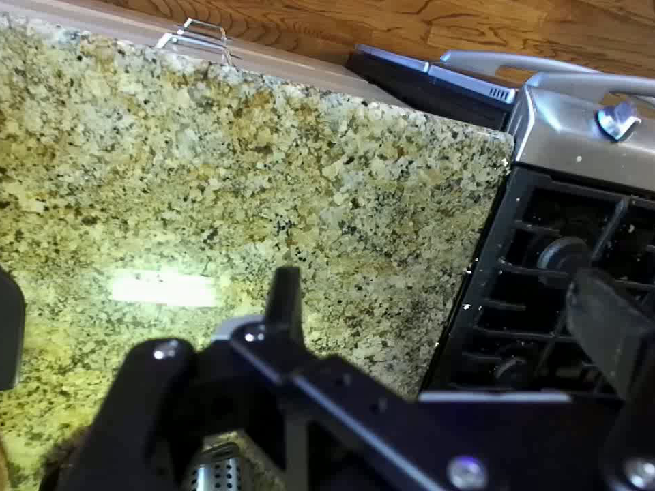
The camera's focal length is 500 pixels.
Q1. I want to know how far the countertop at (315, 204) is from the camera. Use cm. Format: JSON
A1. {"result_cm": 59.6}

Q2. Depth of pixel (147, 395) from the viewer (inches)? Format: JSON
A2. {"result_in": 3.7}

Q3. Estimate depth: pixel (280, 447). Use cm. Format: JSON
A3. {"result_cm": 10.8}

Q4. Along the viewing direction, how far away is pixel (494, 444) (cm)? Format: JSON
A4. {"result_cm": 8.4}

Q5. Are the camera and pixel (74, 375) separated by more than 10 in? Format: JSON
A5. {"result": true}

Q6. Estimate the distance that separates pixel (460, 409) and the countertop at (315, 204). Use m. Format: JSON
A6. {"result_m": 0.509}

